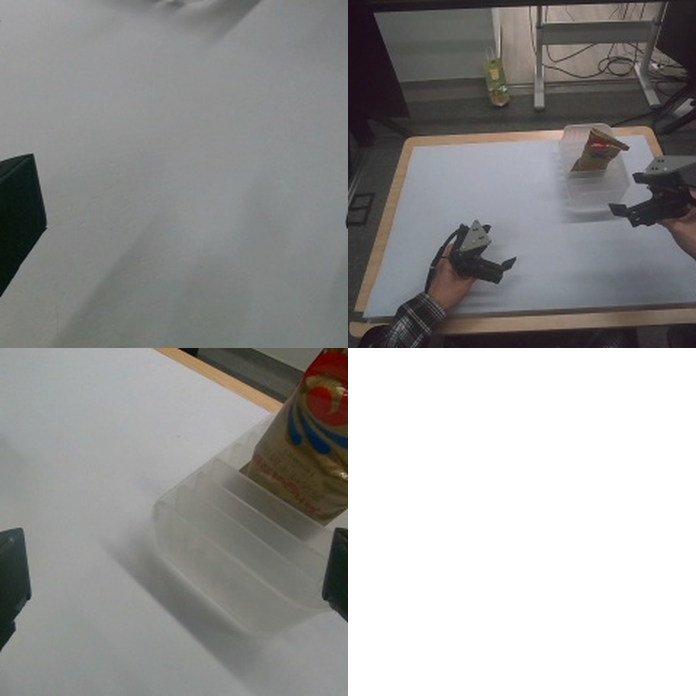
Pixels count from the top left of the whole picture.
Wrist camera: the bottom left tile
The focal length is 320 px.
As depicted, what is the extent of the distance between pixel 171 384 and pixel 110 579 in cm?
31.2

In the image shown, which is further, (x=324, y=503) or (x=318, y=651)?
(x=318, y=651)

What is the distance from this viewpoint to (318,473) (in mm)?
213

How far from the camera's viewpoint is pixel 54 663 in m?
0.232

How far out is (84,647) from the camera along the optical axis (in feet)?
0.790

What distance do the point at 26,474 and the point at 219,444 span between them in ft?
0.749

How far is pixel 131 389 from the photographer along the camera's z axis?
0.443m

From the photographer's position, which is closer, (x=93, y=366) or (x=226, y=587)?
(x=226, y=587)

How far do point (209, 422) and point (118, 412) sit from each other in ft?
0.394

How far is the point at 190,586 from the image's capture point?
0.916ft

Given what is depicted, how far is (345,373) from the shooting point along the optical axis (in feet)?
0.561

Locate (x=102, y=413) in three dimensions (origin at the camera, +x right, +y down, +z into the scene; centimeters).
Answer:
(-9.4, -14.1, 40.5)

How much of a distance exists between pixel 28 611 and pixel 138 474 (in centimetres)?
17.9

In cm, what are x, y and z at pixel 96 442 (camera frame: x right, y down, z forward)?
(-9.4, -9.5, 37.4)

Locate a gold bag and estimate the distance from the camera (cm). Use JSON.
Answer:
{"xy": [342, 441], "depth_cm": 19.1}

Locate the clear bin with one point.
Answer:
(248,587)

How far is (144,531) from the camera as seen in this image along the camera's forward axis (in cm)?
30.8

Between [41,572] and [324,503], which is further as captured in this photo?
[41,572]

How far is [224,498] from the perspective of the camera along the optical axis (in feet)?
0.857
